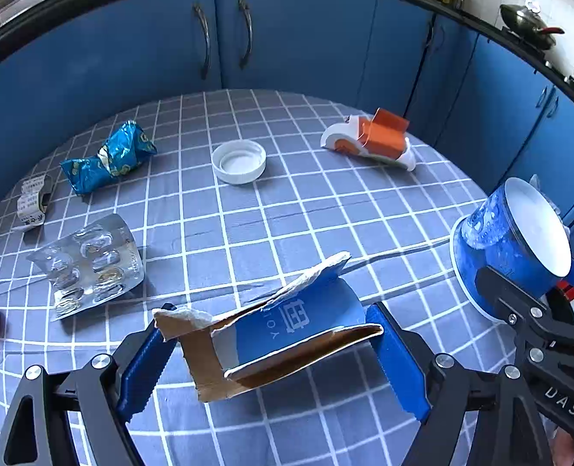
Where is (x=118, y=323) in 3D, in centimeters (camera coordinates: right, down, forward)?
(-9.4, 5.0, 12.1)

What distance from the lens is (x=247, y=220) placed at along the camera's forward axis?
0.545 feet

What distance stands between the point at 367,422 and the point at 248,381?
6.7 cm

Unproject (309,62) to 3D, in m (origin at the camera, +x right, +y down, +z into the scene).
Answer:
(0.044, -0.305, 0.405)

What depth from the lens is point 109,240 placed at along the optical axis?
0.450 ft

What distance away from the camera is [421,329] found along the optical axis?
13.3 cm

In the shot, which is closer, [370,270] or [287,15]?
[370,270]

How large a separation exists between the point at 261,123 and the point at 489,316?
9.52 inches

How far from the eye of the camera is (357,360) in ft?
0.402

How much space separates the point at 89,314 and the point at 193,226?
0.088m

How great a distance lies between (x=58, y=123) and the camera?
199 mm

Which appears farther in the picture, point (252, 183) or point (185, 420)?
point (252, 183)

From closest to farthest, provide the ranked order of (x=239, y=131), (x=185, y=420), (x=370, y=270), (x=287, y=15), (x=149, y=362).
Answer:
(x=149, y=362) < (x=185, y=420) < (x=370, y=270) < (x=239, y=131) < (x=287, y=15)

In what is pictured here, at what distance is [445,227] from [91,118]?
375 mm

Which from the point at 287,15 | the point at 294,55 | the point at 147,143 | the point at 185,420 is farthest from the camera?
the point at 294,55

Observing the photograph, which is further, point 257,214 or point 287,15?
point 287,15

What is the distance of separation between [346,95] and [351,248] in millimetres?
516

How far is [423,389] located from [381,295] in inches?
3.31

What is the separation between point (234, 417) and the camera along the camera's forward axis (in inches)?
4.02

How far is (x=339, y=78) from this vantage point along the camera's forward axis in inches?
19.29

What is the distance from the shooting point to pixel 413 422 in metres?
0.102

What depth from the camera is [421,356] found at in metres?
0.073

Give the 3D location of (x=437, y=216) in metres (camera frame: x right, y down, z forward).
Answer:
(0.116, -0.014, 0.182)
